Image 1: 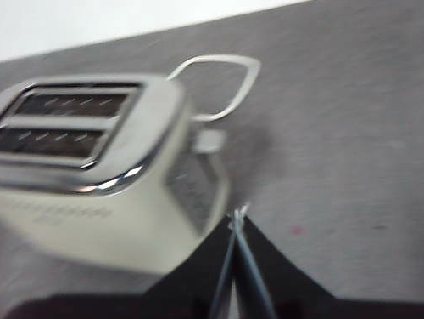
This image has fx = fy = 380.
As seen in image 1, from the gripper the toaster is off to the left.
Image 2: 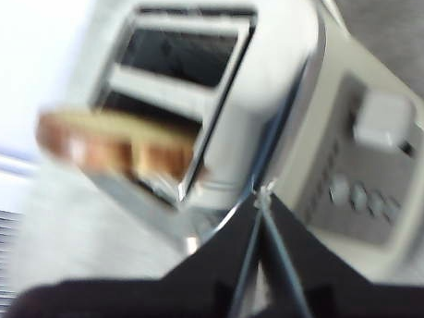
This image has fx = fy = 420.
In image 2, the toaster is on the right.
